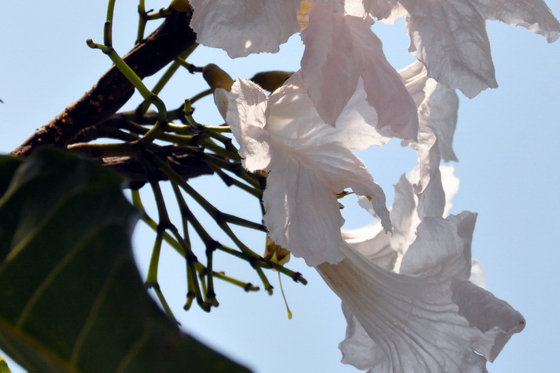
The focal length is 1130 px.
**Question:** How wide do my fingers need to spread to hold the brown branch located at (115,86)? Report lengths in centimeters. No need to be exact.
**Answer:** 1 centimeter or so.

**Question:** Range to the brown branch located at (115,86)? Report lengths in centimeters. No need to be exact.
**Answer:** That's 38 centimeters.

